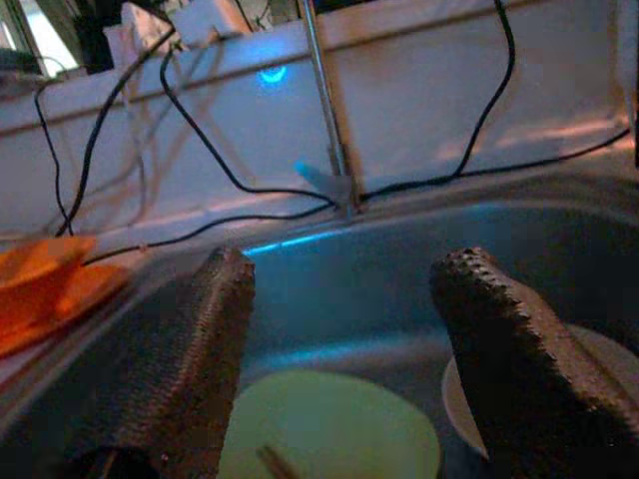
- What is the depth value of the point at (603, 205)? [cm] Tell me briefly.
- In camera coordinates, the point at (603, 205) has a depth of 36.7 cm.
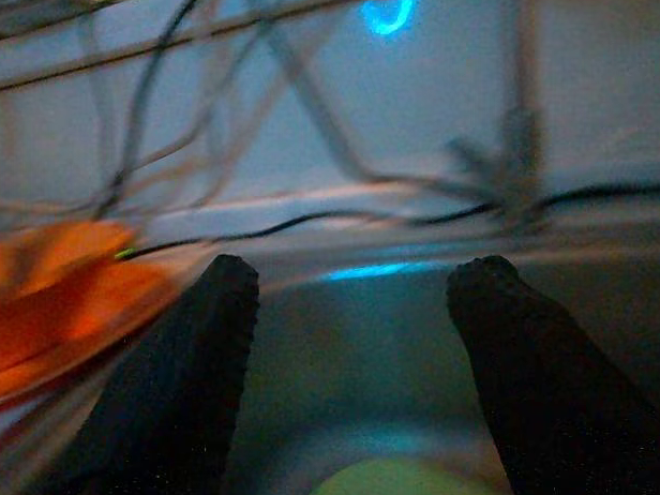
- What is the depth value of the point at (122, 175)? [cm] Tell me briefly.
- In camera coordinates, the point at (122, 175) has a depth of 44.8 cm.
